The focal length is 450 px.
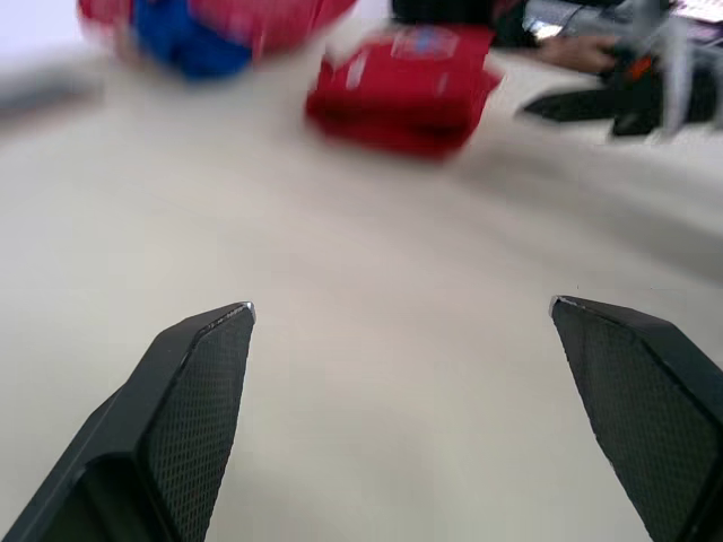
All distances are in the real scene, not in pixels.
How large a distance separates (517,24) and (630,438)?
1066 millimetres

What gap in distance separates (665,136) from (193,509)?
0.380 m

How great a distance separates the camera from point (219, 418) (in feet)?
0.257

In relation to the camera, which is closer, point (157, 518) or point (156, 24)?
point (157, 518)

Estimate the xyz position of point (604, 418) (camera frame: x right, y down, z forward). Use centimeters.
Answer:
(4.4, 2.6, 8.2)

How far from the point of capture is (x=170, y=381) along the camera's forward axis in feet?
0.207

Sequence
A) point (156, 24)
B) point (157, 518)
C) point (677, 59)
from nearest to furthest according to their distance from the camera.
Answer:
point (157, 518), point (677, 59), point (156, 24)

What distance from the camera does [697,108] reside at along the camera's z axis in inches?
11.88

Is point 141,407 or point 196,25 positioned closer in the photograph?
point 141,407

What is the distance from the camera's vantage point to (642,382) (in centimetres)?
7.0

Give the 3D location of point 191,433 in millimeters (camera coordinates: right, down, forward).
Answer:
(-26, 24, 67)

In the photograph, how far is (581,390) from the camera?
0.091 metres

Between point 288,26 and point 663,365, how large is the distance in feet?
1.812

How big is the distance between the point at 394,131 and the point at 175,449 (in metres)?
0.364

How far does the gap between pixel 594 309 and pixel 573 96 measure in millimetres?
304

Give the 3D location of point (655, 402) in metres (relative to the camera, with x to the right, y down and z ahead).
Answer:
(0.044, 0.019, 0.067)

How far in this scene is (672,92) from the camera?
30.0 centimetres

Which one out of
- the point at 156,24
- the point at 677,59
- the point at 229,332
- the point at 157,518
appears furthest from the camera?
the point at 156,24

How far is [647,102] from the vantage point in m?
0.313

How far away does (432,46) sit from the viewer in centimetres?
41.5

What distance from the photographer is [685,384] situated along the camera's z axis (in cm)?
6.2

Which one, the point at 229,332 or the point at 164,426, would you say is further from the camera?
the point at 229,332

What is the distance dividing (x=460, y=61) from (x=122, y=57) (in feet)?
1.309
